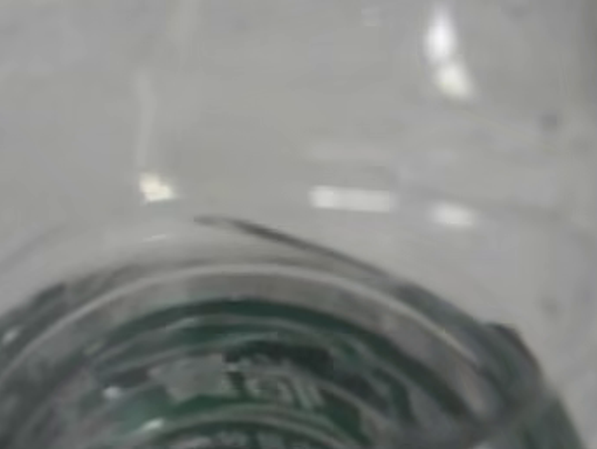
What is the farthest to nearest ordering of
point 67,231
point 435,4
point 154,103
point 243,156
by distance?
point 435,4 → point 154,103 → point 243,156 → point 67,231

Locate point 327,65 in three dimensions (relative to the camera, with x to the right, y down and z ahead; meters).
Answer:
(0.013, -0.072, 0.389)

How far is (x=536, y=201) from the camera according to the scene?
288 millimetres

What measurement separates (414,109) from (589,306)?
0.430 ft

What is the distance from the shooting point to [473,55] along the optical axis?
39.9 centimetres

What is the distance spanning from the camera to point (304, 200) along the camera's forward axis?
0.292 meters

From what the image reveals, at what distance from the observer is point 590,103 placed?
0.352m

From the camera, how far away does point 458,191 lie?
0.294 meters

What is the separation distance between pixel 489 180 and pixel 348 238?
6.1 centimetres

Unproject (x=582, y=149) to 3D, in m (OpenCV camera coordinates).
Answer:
(0.102, -0.027, 0.320)

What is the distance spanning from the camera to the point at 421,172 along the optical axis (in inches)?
12.07

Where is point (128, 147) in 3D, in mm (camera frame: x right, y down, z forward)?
(-66, -30, 326)

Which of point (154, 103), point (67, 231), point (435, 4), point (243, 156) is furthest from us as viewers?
point (435, 4)

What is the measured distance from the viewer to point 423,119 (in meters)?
0.343

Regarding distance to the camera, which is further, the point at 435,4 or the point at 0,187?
the point at 435,4

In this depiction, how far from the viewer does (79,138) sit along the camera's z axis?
331mm

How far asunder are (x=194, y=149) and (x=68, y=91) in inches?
3.20

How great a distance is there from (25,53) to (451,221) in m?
0.233

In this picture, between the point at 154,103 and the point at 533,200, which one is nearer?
the point at 533,200

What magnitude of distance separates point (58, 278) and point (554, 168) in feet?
0.565

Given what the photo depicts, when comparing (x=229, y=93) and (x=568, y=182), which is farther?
(x=229, y=93)

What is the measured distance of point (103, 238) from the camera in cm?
27.4

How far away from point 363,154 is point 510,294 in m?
0.092
